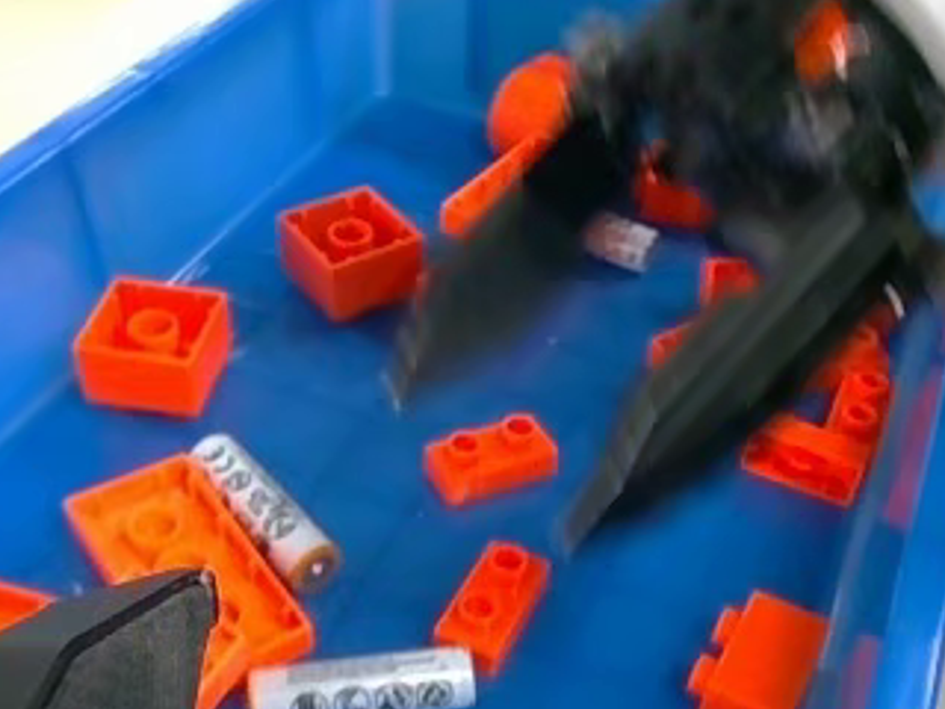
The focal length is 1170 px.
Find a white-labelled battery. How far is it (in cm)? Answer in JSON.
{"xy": [414, 680], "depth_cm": 23.2}
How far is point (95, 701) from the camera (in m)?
0.076
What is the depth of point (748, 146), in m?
0.208
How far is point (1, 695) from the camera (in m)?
0.072
